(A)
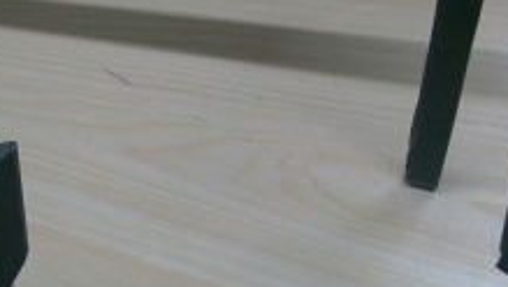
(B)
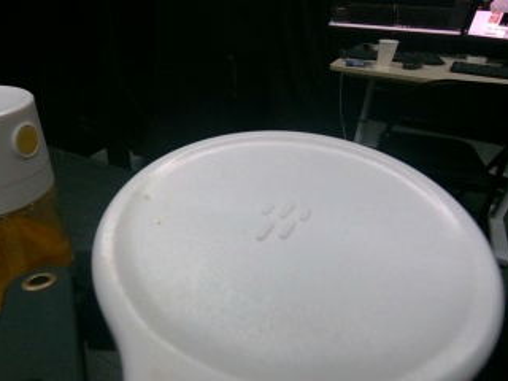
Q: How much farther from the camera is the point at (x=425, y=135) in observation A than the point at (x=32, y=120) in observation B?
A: 0.041 meters.
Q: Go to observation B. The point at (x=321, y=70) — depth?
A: ~2.439 meters.
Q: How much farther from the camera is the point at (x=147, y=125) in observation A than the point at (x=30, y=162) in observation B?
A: 0.100 meters.
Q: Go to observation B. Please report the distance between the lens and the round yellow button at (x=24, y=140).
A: ~0.144 meters.
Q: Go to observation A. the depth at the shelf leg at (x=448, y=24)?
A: ~0.157 meters.
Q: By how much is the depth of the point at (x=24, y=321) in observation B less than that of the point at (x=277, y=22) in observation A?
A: 0.252 meters.
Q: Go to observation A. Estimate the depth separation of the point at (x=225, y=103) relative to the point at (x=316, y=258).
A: ~0.065 meters.
